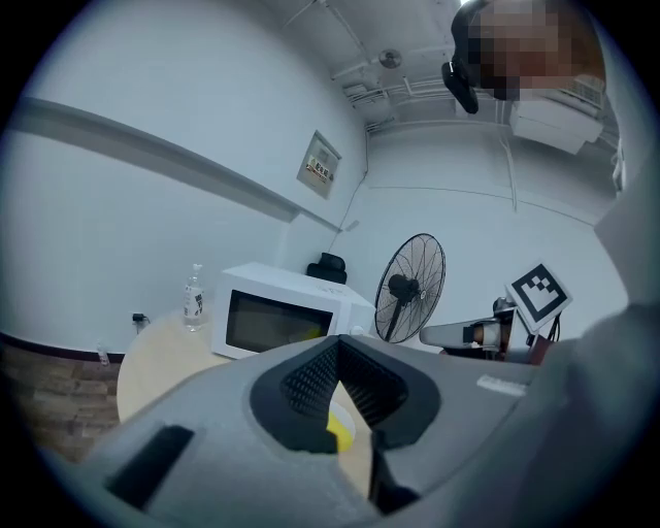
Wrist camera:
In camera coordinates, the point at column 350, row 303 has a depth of 16 inches.
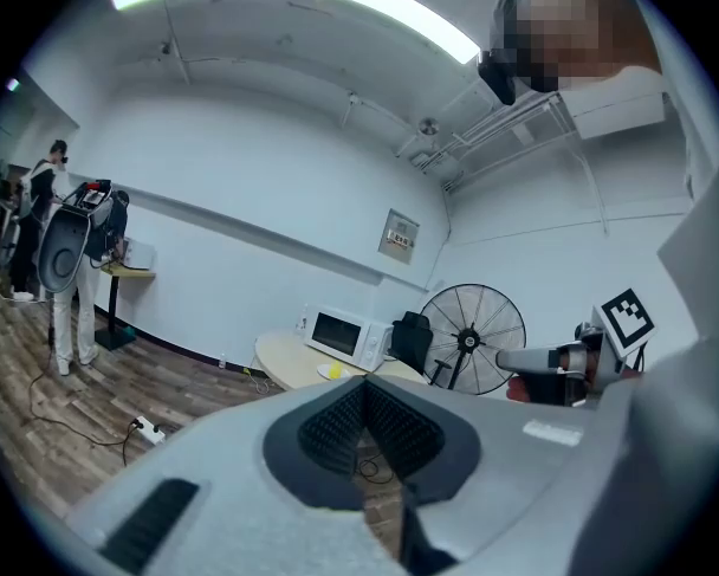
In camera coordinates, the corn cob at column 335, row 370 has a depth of 28 inches.
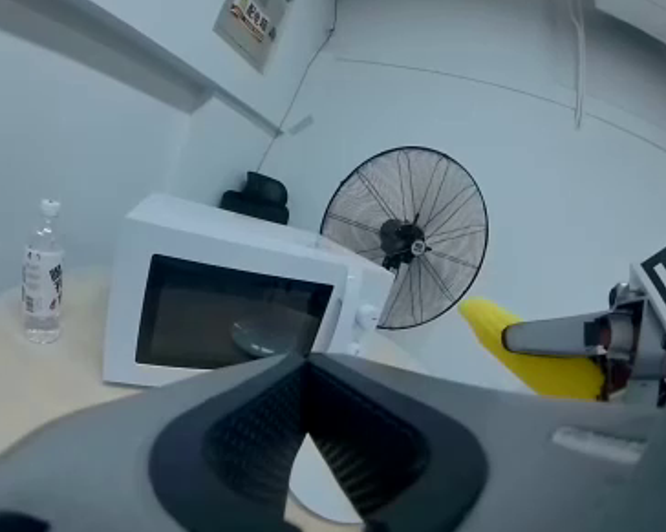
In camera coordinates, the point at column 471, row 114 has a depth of 55 inches.
